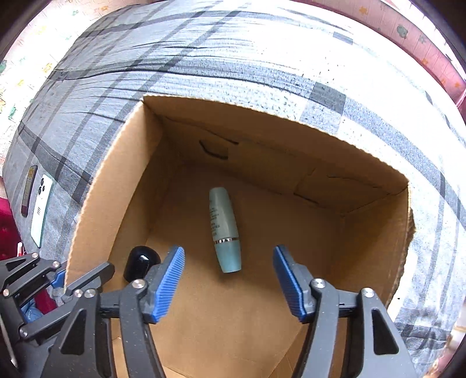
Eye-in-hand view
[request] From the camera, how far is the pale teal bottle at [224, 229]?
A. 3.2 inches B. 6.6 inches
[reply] B
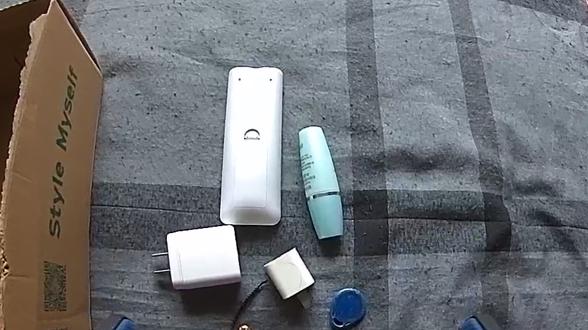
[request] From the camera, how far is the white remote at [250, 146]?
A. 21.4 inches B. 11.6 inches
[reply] B
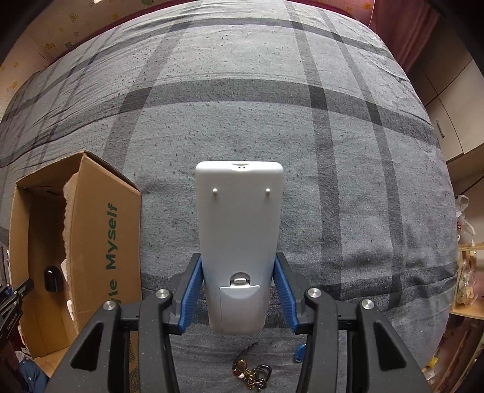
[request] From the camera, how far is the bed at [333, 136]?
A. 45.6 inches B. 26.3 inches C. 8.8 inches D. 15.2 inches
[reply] C
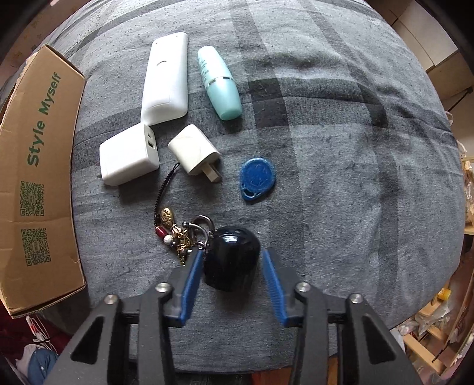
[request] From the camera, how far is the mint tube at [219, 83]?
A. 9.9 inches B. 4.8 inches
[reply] B
